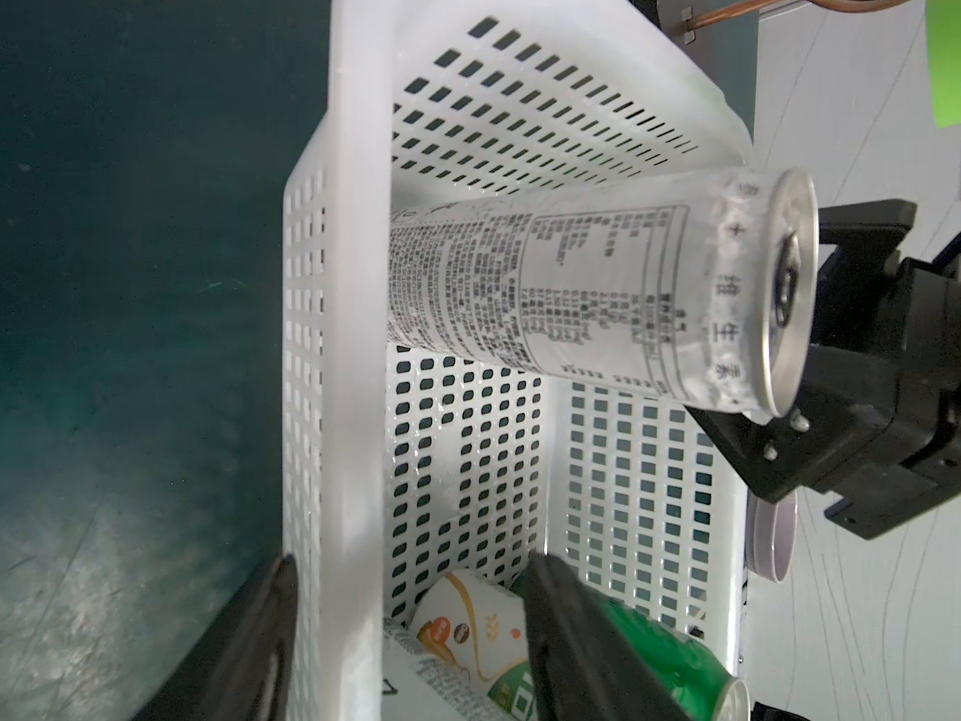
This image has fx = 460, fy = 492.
What's the remaining forward stroke to the silver-white printed can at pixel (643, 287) (millimetres)?
34 mm
Give the up/down error between the gripper's forward axis and the basket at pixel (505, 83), measured in the wrist camera view. In millimetres, please.
85 mm up
Aligning with the silver-white printed can. Lateral correction? Vertical correction (millimetres)?
51 mm right, 47 mm up
Along the line the hand is pointing, how far ahead of the fingertips does the basket lie (millimetres)?
96 mm
Sideways, where's the basket compared to the fingertips (millimetres)?
28 mm right
